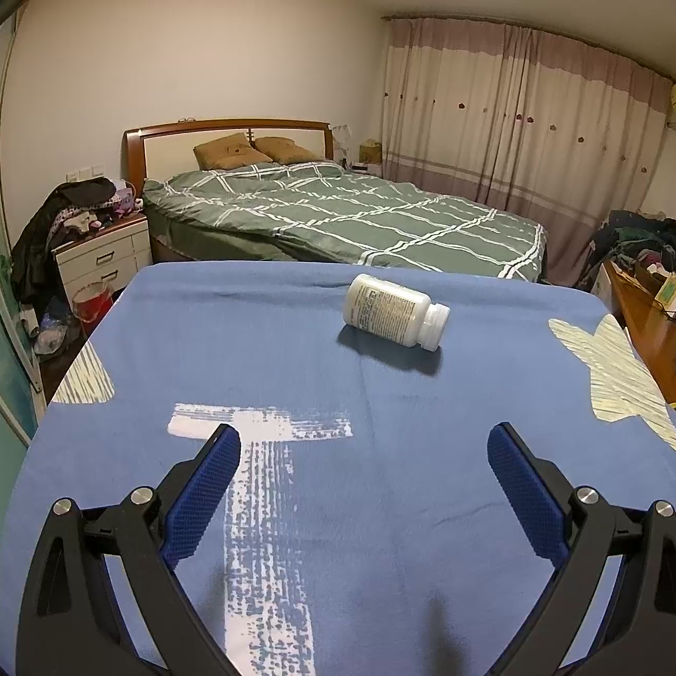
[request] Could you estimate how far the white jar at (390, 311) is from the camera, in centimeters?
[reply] I'd say 24.3 cm.
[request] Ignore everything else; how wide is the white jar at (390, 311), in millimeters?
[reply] Probably around 42 mm.
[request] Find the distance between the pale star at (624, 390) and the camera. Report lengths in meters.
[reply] Maybe 0.243 m.
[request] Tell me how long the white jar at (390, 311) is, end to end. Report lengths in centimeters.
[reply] 8.0 cm or so.
